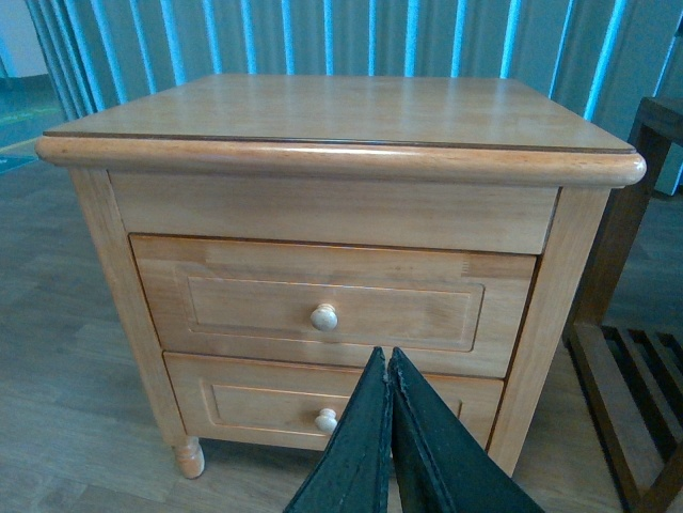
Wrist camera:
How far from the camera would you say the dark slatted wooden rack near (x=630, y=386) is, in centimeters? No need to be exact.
72 centimeters
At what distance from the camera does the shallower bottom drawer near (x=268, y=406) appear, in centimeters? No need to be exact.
50 centimeters
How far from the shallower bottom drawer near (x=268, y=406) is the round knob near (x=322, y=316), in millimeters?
176 millimeters
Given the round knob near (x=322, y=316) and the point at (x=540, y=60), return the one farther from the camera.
The point at (x=540, y=60)
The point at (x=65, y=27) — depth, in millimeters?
1592 millimeters
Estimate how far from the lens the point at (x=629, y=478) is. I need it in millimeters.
562 millimeters
